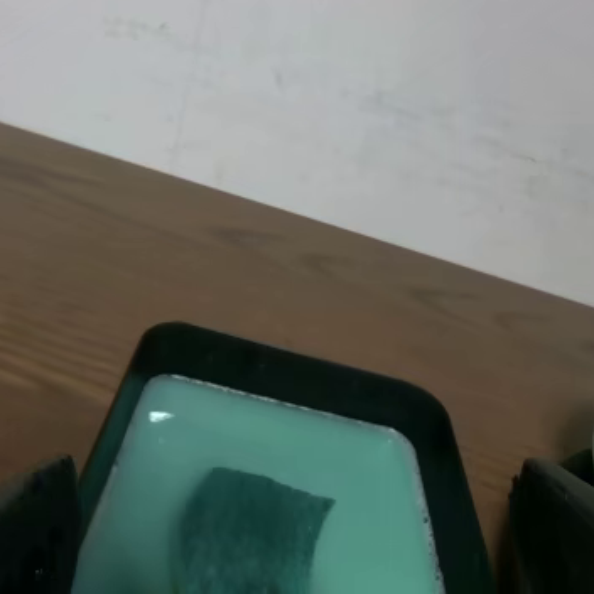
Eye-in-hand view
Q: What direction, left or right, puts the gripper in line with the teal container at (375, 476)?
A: Right.
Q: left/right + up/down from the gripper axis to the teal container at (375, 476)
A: Right 4.6 cm, down 16.1 cm.
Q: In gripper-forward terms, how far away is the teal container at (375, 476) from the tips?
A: Around 16.4 cm.
